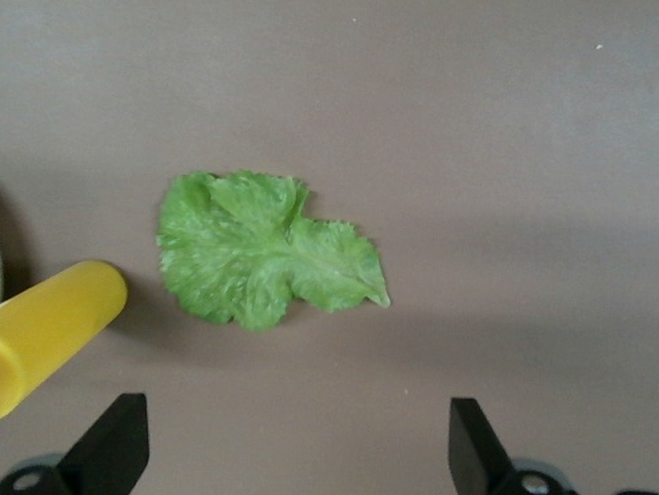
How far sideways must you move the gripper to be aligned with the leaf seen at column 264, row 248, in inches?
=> 1.5 to the left
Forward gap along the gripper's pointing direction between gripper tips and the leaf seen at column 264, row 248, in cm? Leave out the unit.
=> 19.5
